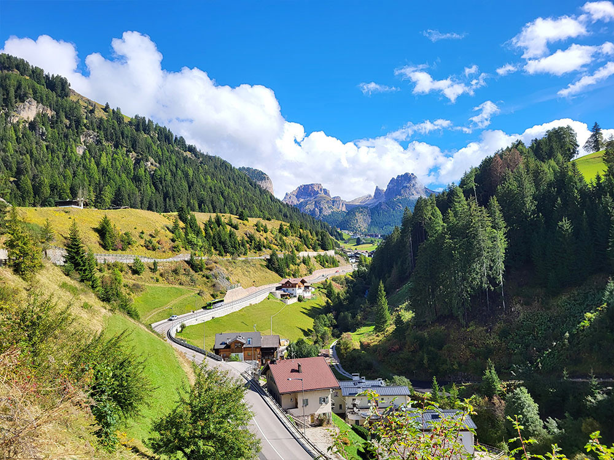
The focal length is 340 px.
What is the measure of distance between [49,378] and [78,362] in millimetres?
2715

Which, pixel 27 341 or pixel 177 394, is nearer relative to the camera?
pixel 27 341

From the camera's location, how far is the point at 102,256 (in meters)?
79.8

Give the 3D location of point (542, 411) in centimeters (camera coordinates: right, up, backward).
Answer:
(2845, -2200, -4141)

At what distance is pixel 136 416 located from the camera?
20609 millimetres

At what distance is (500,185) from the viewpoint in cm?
7500

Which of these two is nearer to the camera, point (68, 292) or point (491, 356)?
point (68, 292)

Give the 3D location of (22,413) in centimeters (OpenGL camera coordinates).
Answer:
(-707, -455, -851)

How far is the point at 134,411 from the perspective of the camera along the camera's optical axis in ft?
66.5

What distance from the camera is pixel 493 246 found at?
187 ft

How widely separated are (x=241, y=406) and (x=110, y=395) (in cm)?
742

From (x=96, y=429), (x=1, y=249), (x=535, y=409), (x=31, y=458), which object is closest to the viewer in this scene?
(x=31, y=458)

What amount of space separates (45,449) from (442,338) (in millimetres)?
57918

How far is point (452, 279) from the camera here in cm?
5878

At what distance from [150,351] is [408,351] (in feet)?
137

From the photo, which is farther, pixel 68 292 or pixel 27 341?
pixel 68 292

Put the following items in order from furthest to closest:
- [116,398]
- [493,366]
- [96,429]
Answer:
[493,366]
[116,398]
[96,429]

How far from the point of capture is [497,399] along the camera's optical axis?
43.5m

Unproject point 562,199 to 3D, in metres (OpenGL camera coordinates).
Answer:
(45.39, 5.41, -60.97)

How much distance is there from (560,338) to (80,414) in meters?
56.4

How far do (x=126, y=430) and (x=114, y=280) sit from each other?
171ft

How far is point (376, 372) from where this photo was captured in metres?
59.2

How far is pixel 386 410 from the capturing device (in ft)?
26.2
